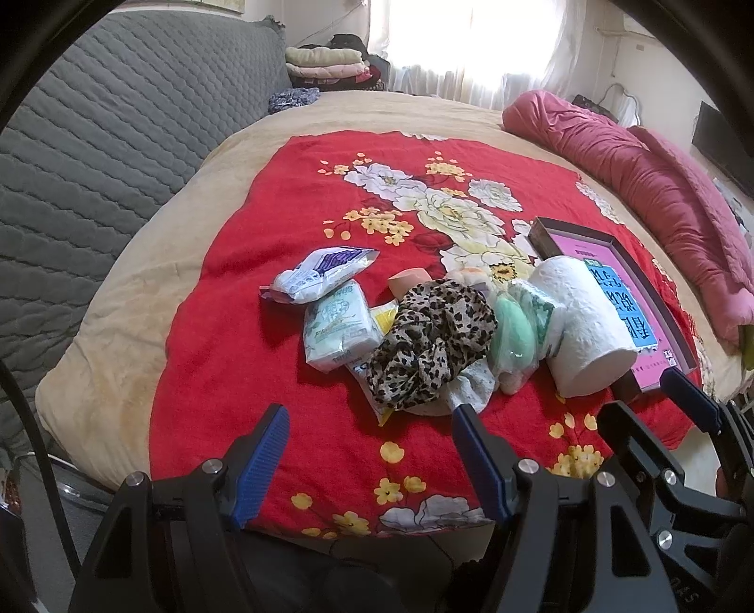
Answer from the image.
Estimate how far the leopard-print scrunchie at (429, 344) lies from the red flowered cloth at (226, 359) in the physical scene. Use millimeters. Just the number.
171
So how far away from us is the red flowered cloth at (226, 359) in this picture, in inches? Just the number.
9.1
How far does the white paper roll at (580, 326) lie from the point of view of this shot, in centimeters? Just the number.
20.7
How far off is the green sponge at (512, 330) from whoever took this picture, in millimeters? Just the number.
205
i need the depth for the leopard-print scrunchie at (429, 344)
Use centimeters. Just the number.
20.1
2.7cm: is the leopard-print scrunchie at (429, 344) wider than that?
yes
